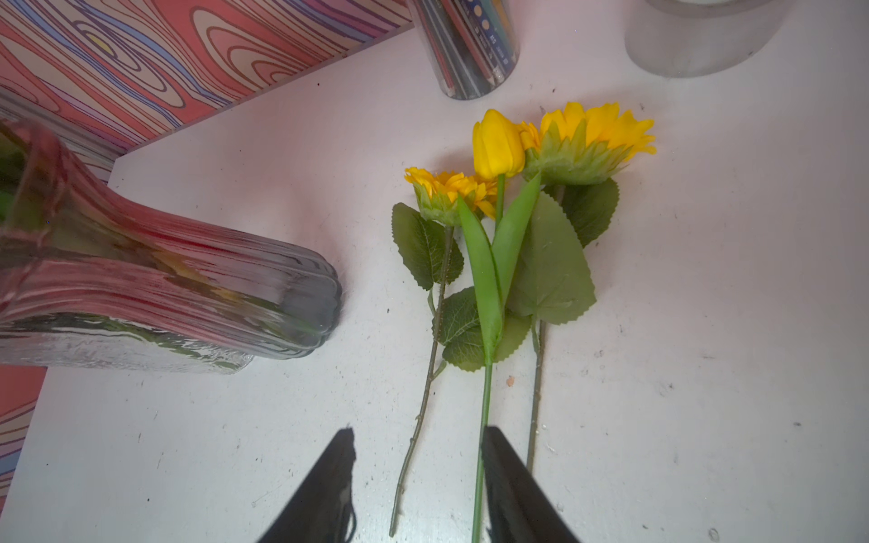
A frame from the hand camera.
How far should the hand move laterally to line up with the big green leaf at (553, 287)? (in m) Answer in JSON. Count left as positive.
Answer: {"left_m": -0.092}
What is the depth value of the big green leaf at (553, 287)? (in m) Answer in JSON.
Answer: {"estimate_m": 0.213}
